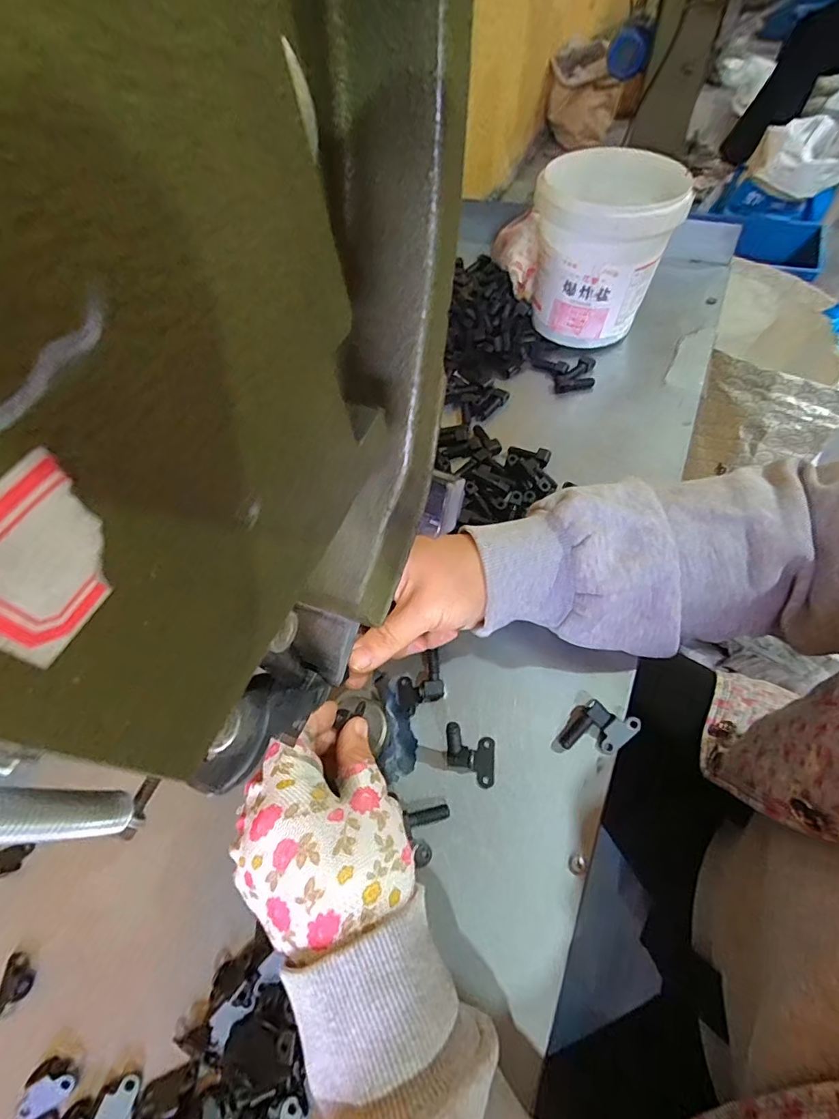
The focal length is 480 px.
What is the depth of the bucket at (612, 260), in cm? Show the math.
Opposite edges: (605, 146), (605, 347)
True span ≈ 18.7 cm
Span in the image = 347 - 146 = 201 px
Depth = focal length × true span / span in the image = 480 × 18.7 / 201 = 44.7 cm
